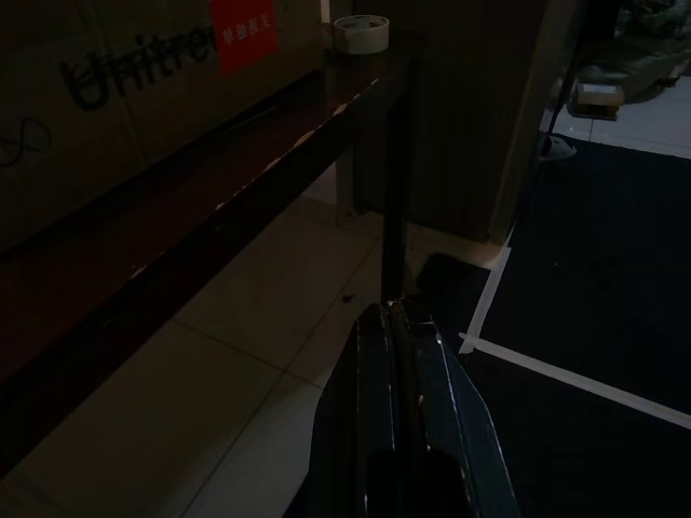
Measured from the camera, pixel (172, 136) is 40.4 centimetres away.
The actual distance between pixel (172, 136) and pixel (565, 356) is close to 106.2 centimetres.
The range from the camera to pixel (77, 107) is 31.5 centimetres.
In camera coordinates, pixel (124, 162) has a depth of 36.6 centimetres.
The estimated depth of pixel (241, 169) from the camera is 39.5 centimetres.
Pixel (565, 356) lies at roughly 110.6 centimetres from the camera.
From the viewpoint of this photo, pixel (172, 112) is 39.4 centimetres away.
